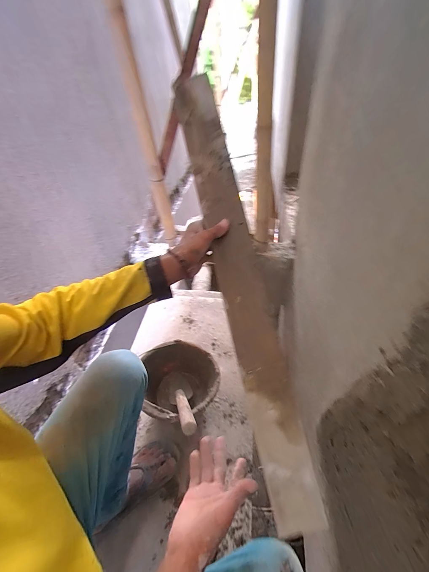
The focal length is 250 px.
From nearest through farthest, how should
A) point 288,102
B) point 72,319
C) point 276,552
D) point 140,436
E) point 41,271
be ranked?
point 72,319 < point 276,552 < point 140,436 < point 41,271 < point 288,102

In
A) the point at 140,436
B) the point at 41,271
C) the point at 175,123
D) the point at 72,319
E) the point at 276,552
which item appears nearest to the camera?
the point at 72,319

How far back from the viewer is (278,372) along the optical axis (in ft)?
1.31

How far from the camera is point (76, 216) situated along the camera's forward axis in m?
1.07

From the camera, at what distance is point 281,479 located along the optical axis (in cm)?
38.4

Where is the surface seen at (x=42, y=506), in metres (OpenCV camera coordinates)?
(-0.204, 0.262, 0.291)

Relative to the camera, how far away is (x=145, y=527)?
0.61 meters

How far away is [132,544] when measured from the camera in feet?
1.92

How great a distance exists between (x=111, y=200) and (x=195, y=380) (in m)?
1.09

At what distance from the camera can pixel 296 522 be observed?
0.38 meters

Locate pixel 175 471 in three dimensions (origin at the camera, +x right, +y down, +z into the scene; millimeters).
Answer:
(-109, 515, 683)

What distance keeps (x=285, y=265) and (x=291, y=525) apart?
1218 mm

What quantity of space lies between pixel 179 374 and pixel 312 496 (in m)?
0.58

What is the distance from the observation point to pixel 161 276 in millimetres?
399

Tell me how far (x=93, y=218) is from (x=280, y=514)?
4.135ft

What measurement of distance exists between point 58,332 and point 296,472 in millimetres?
421

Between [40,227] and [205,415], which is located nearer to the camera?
[205,415]

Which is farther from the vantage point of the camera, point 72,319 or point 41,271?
point 41,271

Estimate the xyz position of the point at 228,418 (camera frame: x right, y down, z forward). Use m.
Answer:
(0.044, 0.428, 0.790)

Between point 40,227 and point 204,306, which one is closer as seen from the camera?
point 40,227

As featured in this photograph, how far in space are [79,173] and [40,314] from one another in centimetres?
93.7

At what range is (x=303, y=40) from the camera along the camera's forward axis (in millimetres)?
1522

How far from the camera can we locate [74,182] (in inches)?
40.54
